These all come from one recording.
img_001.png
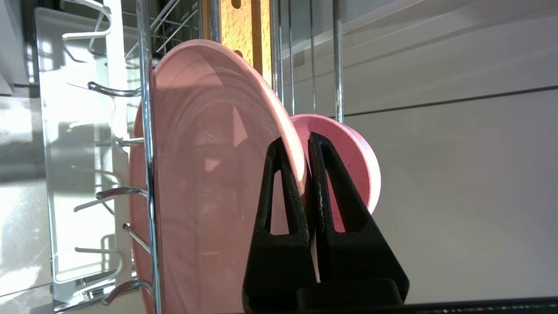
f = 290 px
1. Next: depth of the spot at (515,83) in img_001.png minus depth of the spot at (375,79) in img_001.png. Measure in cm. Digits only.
-12.2
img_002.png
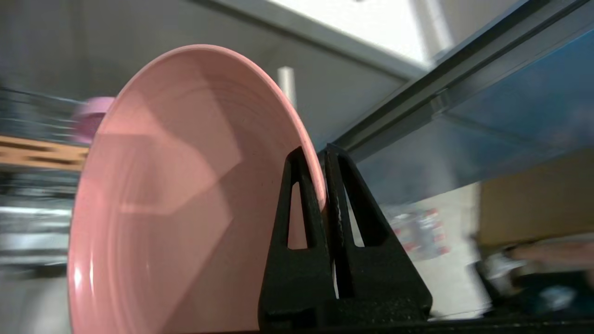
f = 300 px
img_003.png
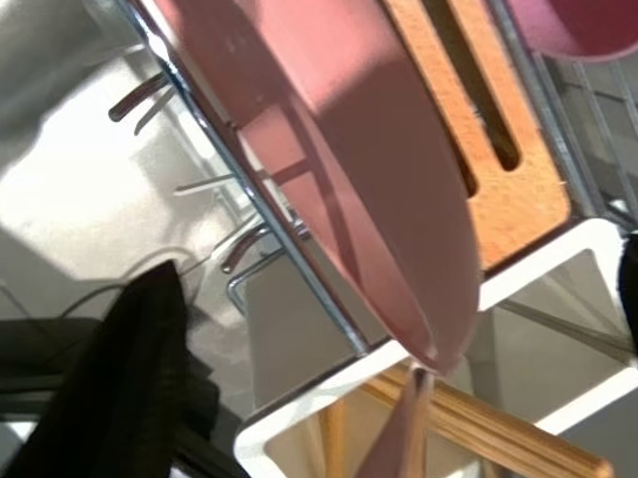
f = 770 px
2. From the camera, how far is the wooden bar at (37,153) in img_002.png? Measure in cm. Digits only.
48.4
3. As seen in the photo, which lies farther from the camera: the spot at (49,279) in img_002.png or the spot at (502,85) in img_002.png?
spot at (49,279) in img_002.png
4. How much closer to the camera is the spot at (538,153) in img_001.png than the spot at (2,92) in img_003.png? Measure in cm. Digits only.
52.2
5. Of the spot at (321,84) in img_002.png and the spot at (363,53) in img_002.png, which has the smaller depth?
spot at (363,53) in img_002.png
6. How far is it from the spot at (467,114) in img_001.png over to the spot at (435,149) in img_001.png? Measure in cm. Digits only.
4.9
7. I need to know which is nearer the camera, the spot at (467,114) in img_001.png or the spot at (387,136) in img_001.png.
spot at (467,114) in img_001.png
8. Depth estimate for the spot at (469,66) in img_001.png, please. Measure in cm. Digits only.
30.2
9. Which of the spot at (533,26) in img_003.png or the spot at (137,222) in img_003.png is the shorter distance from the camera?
spot at (533,26) in img_003.png
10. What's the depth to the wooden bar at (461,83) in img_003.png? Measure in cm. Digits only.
25.6
